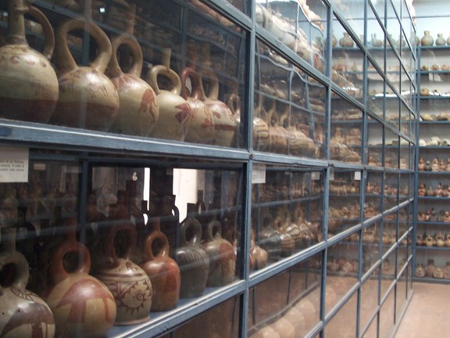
How far from the glass panel at x=285, y=109 is the clay vessel at x=131, y=90?
=> Approx. 105 centimetres
Report the longest visible dimension of the clay vessel at x=131, y=90.
=> Approx. 27 centimetres
The vessel handle at x=66, y=52 width?
=> Approx. 12 centimetres
So how far away from us is the vessel handle at x=66, y=52 in this picture?
=> Approx. 162 centimetres
